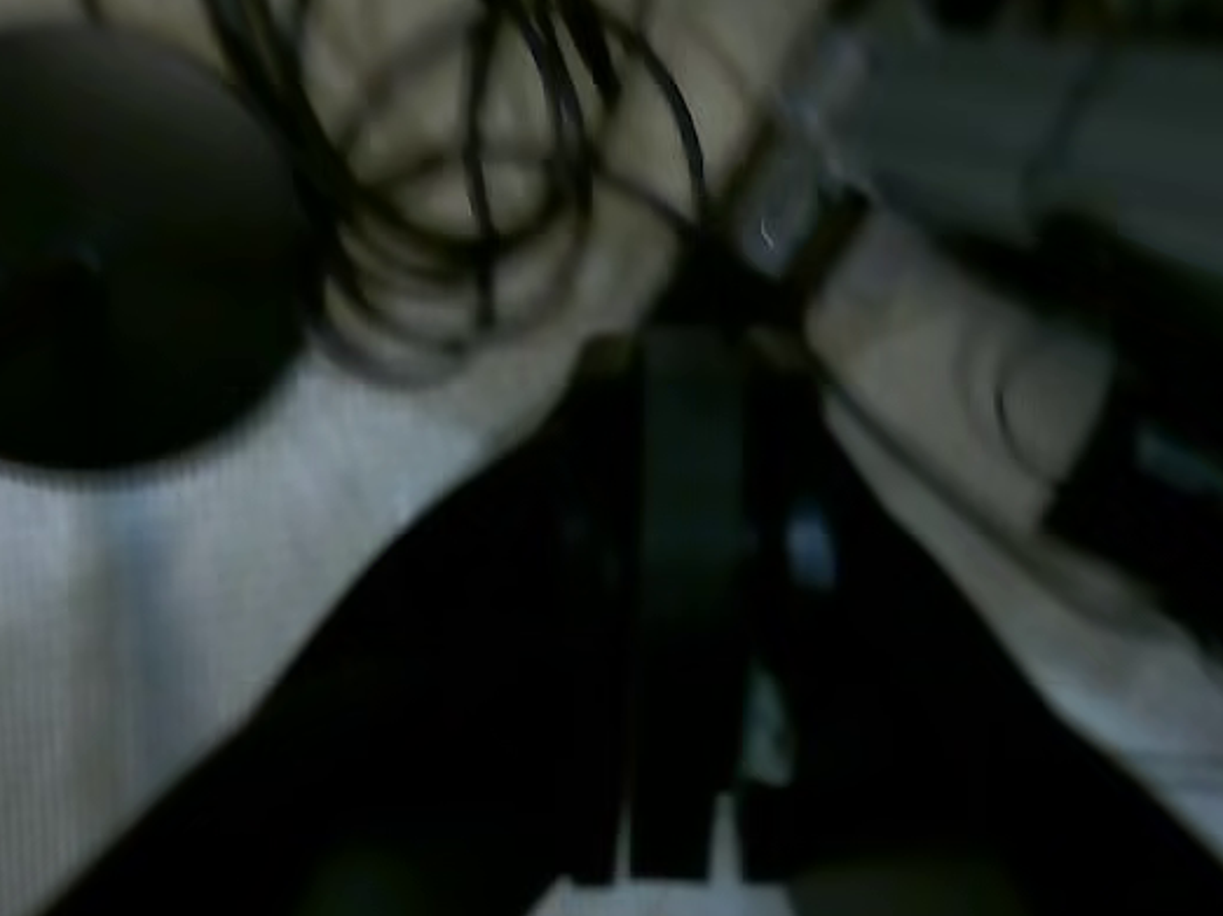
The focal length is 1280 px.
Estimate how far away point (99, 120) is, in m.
0.664
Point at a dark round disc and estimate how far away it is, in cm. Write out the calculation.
Pixel: (69, 254)
Endpoints: (57, 19), (57, 469)
Span in pixels = 469 - 19 = 450 px
Real span: about 23.9 cm
Distance = focal length * real span / span in pixels = 1280 * 23.9 / 450 = 68.0 cm
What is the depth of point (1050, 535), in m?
0.936
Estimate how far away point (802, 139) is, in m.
0.764
